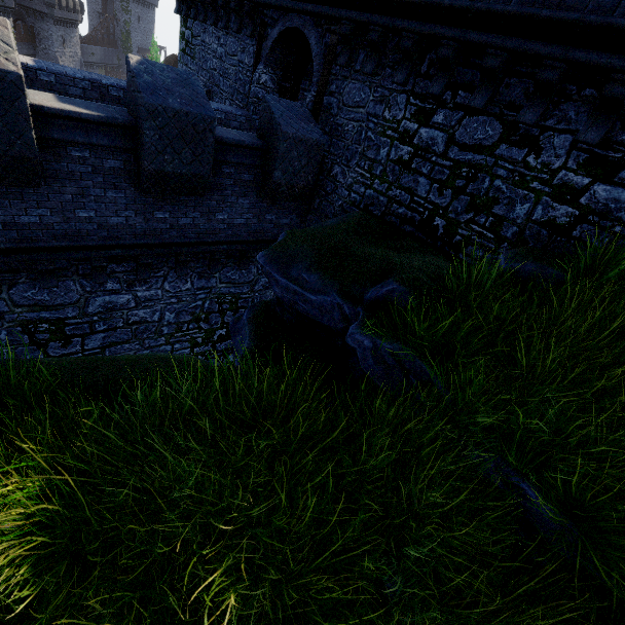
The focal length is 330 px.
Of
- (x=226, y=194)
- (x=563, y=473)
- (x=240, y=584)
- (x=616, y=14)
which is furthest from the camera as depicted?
(x=226, y=194)

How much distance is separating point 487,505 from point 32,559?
160 inches

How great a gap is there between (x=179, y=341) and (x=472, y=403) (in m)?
9.95

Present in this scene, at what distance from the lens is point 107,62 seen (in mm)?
71315

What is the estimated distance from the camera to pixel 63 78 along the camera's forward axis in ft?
27.2

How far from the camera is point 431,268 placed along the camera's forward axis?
5.58 m

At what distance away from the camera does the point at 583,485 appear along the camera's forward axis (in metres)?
3.14

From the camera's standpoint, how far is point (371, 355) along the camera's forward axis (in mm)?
4438

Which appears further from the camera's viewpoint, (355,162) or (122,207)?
(355,162)

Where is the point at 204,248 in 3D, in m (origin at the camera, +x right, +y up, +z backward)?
(-2.99, 1.78, -9.08)

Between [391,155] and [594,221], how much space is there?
14.2 ft

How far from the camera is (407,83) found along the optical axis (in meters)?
7.19

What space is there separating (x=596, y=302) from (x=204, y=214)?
797cm

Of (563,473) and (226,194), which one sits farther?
(226,194)

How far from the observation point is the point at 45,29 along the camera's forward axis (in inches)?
2046

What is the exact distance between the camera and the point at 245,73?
38.8ft

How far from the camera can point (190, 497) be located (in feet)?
9.35

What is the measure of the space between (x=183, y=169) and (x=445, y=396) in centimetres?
659

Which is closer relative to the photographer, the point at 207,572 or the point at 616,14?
the point at 207,572

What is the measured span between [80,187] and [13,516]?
6.20m

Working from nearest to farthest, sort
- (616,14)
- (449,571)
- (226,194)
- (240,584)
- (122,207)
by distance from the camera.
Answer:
(240,584)
(449,571)
(616,14)
(122,207)
(226,194)

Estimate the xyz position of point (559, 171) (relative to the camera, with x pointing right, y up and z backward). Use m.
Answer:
(4.08, 2.34, -5.43)

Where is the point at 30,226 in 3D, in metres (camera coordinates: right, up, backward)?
(-5.50, 1.68, -6.43)
